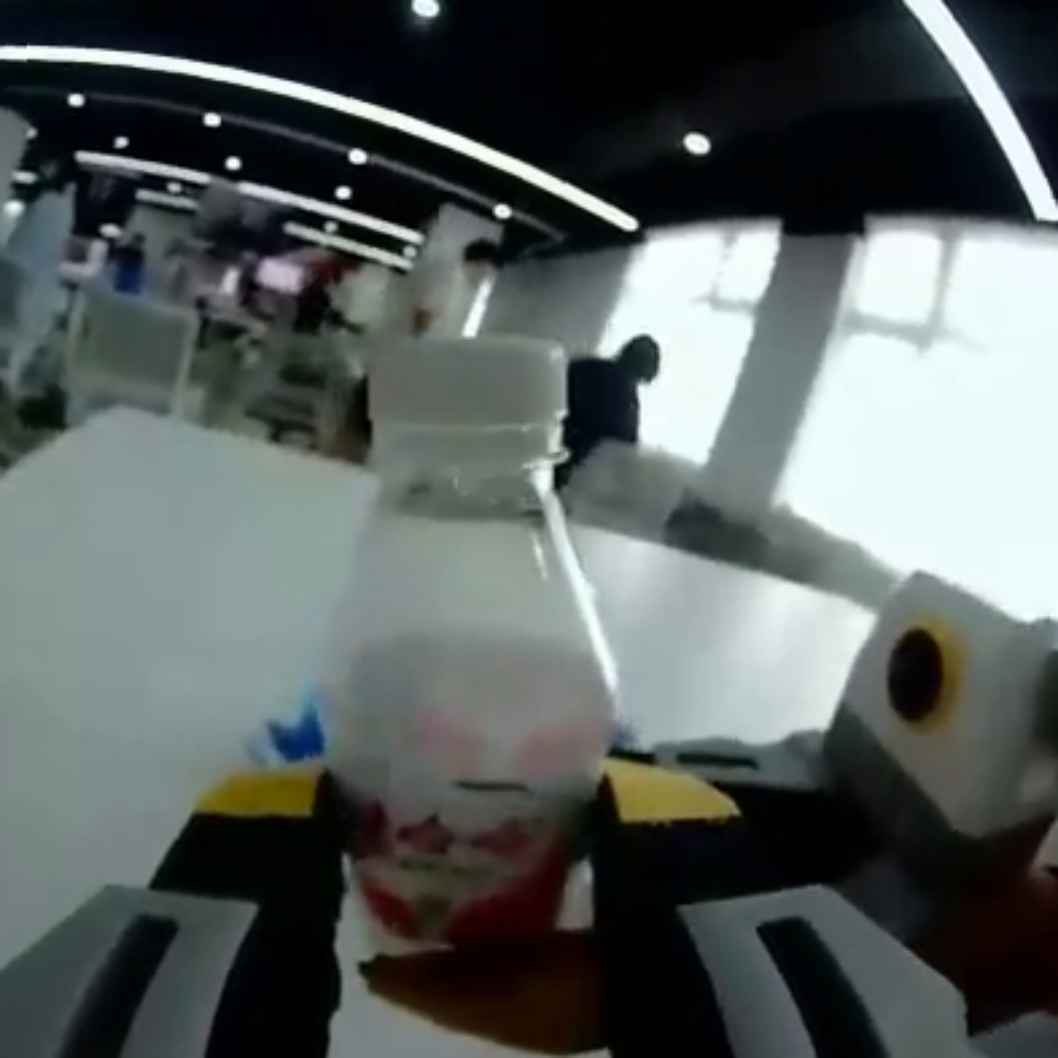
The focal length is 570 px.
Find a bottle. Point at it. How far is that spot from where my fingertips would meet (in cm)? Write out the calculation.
Where the fingertips would meet: at (447, 744), depth ≈ 12.4 cm
Bottle: at (469, 679), depth ≈ 7.9 cm
Ahead = object depth − fingertip depth = 7.9 − 12.4 = -4.5 cm
Right of the fingertips ≈ 0.4 cm
Down from the fingertips ≈ -2.8 cm
Straight-line distance = √(ahead² + right² + down²) = √((-4.5)² + 0.4² + (-2.8)²) = 5.3 cm
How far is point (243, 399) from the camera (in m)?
3.000
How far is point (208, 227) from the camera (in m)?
2.625
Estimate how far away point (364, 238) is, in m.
5.588
